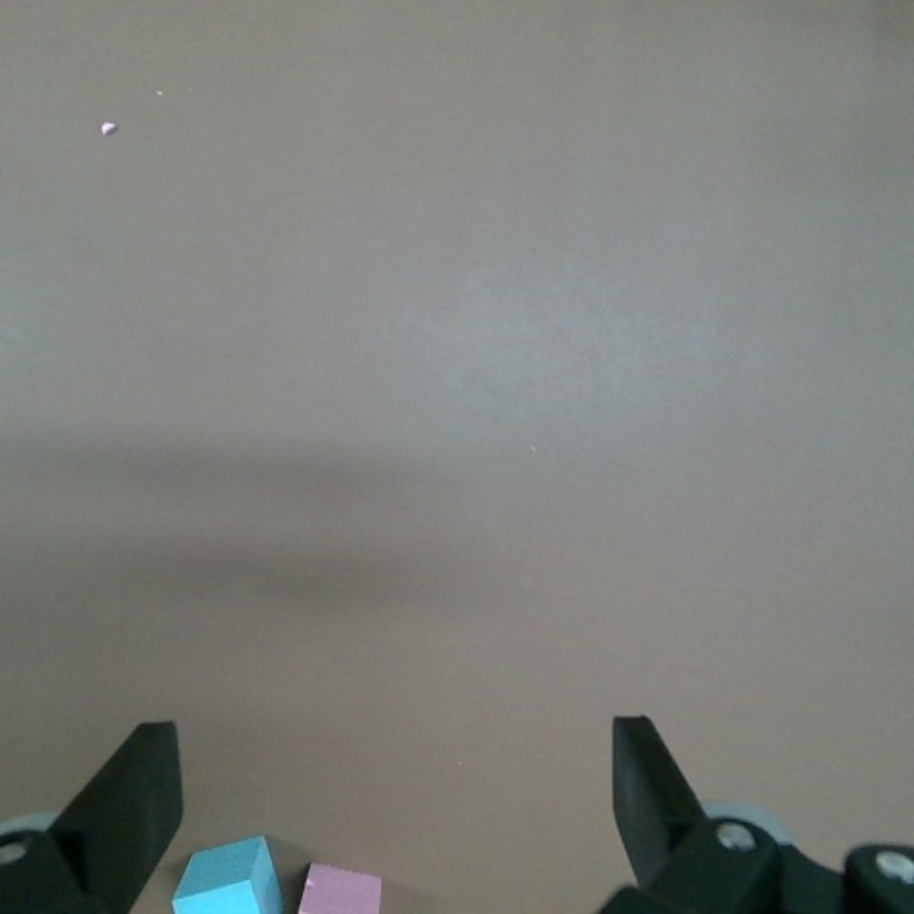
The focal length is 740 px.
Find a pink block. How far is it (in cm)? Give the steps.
Location: (330, 880)
Endpoints: (305, 888), (379, 888)
Apparent span = 379 − 305 = 74 px
Actual span ≈ 5.9 cm
Depth = focal length × actual span ÷ apparent span = 740 × 5.9 ÷ 74 = 59.0 cm
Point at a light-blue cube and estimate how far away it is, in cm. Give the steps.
Location: (233, 876)
Endpoints: (183, 874), (275, 874)
Apparent span = 275 − 183 = 92 px
Actual span ≈ 6.9 cm
Depth = focal length × actual span ÷ apparent span = 740 × 6.9 ÷ 92 = 55.5 cm
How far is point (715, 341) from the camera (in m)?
0.56
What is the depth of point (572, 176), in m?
0.55
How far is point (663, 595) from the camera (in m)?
0.58
